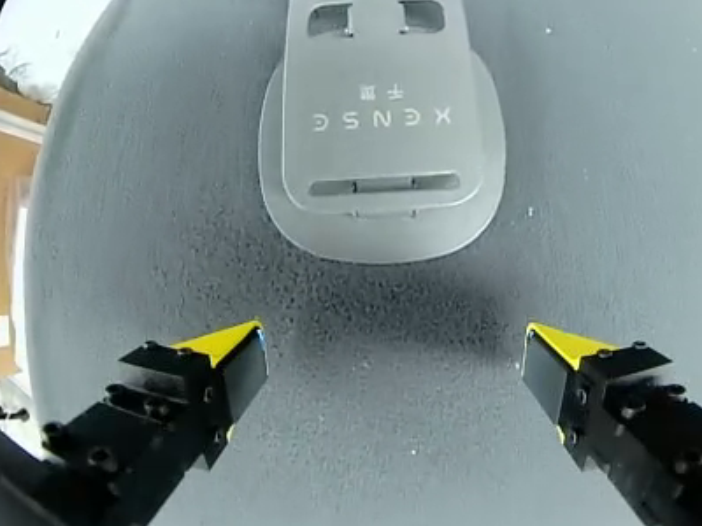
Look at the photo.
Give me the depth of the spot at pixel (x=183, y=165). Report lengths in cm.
~12.3 centimeters.

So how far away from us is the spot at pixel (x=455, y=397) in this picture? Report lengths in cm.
~12.0 centimeters.

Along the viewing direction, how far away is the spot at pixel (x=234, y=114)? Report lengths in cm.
~12.1 centimeters.

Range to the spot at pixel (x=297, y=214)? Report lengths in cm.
~12.0 centimeters.

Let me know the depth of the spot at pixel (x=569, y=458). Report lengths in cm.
~11.8 centimeters.

